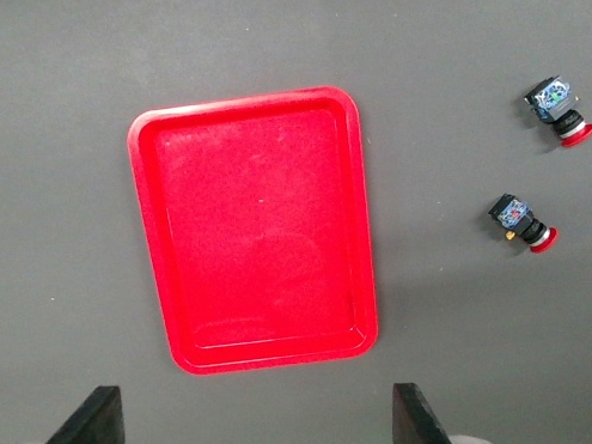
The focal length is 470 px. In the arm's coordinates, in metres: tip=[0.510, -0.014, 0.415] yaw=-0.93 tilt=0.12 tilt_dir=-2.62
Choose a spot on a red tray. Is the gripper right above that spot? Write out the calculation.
Red tray: at (255, 227)
Going straight down, the gripper lands at: (284, 220)
Gap right in the image ≈ -0.037 m
Gap up in the image ≈ -0.009 m
Image right, in the arm's axes = (cos(yaw), sin(yaw)) = (cos(-0.93), sin(-0.93)) = (0.598, -0.802)
Image up, in the arm's axes = (-sin(yaw), cos(yaw)) = (0.802, 0.598)
Move = gap right · image right + gap up · image up = -0.037 · (0.598, -0.802) + (-0.009) · (0.802, 0.598) = (-0.029, 0.024) m
Goal = tip + move = (0.510, -0.014) + (-0.029, 0.024) = (0.481, 0.010) m
Length of the move = √((-0.029)² + 0.024²) = 0.038 m
Lined up (within 0.02 m)? 0.038 ≥ 0.02, so no
